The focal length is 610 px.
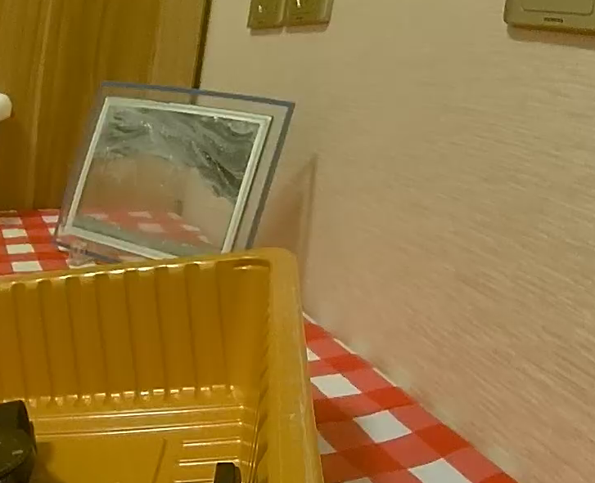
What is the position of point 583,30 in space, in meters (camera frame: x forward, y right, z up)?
(0.285, 0.151, 0.115)

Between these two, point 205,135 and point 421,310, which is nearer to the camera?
point 421,310

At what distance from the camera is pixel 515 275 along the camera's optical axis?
33.3cm

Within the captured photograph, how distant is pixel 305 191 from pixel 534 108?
259mm

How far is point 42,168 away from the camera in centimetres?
71.9

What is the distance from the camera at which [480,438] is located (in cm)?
34.2

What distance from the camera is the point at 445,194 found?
387 millimetres

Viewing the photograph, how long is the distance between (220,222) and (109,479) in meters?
0.314

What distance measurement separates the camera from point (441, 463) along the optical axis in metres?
0.318

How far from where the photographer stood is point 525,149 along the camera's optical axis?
0.329 metres

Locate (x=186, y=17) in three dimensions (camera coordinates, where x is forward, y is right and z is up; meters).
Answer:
(0.755, -0.139, 0.297)

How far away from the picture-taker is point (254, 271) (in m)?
0.270

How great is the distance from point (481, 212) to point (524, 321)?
7.2 cm

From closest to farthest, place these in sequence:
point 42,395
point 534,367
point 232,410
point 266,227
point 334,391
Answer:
1. point 232,410
2. point 42,395
3. point 534,367
4. point 334,391
5. point 266,227

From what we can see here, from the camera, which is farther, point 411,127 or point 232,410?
point 411,127

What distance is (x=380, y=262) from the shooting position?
448 millimetres

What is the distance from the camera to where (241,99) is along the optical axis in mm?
521

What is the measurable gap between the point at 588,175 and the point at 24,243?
52.5 centimetres

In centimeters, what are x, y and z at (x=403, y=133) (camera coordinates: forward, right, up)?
(42.7, 7.6, 7.8)

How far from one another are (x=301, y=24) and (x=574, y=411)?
41.9 centimetres

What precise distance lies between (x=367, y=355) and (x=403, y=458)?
13.9cm

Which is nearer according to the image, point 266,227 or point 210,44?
point 266,227

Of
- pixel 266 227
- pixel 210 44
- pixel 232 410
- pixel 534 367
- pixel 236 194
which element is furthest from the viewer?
pixel 210 44
